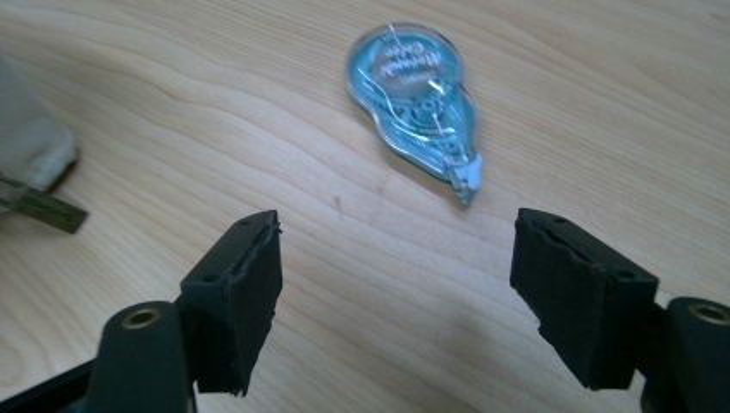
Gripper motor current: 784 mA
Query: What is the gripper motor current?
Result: The gripper motor current is 784 mA.
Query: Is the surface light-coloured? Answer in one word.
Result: Yes
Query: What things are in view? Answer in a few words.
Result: Blue correction tape, black gripper fingers, wooden table, pale object at the left edge
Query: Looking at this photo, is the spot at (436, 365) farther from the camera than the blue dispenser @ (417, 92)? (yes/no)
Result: No.
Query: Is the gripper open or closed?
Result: Open
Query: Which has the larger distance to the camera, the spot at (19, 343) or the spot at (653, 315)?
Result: The spot at (19, 343).
